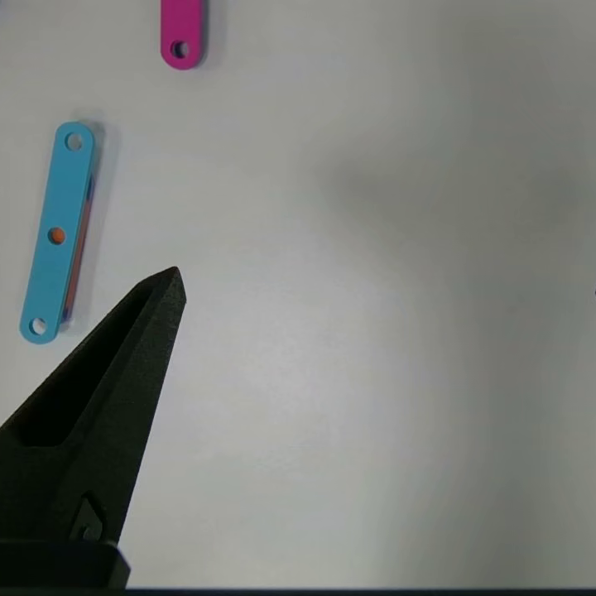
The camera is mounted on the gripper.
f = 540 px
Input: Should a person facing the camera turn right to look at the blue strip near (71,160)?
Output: yes
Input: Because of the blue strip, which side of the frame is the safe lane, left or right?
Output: right
